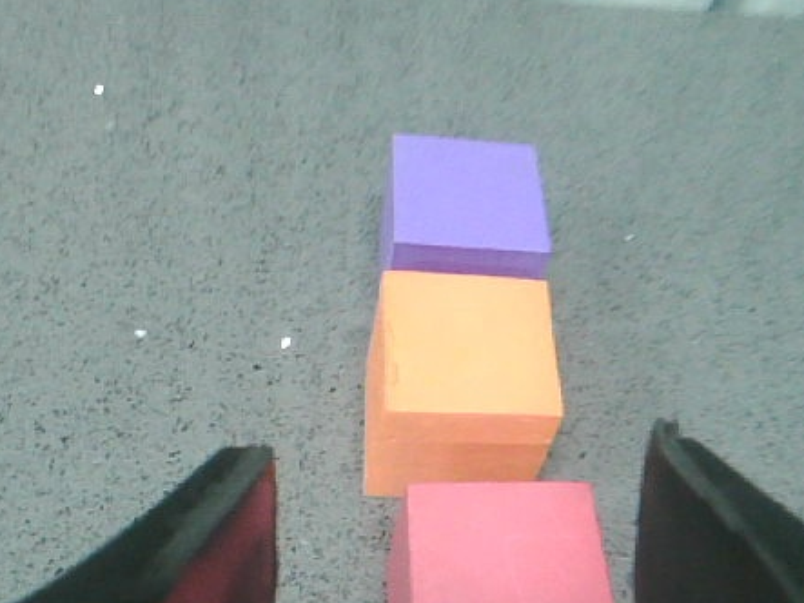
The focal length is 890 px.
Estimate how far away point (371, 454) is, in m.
0.308
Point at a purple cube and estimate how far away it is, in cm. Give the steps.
Position in the image: (463, 200)
Edges: (386, 201), (545, 211)
Apparent span = sqrt((545 - 386)**2 + (211 - 201)**2) = 159 px
True span ~ 6.3 cm
Depth = focal length * true span / apparent span = 890 * 6.3 / 159 = 35.3 cm
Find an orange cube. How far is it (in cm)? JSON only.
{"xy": [463, 396], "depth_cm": 29.0}
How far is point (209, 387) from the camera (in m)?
0.346
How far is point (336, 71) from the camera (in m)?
0.481
